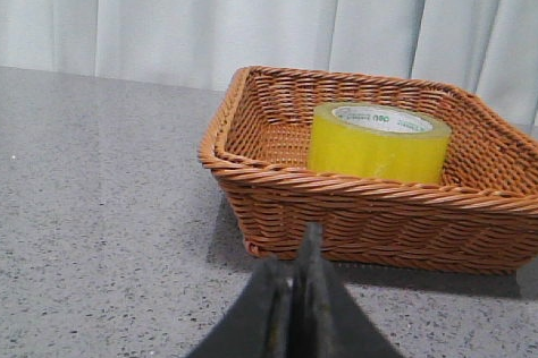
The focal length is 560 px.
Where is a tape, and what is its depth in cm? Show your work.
Location: (360, 139)
Endpoints: (311, 133), (445, 149)
Span in the image = √((445 - 311)² + (149 - 133)²) = 135 px
Real span ≈ 10.4 cm
Depth = focal length · real span / span in the image = 560 · 10.4 / 135 = 43.1 cm
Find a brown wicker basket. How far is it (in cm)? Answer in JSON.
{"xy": [509, 197], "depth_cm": 30.4}
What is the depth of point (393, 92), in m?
0.609
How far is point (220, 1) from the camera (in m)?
0.737
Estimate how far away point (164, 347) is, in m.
0.254
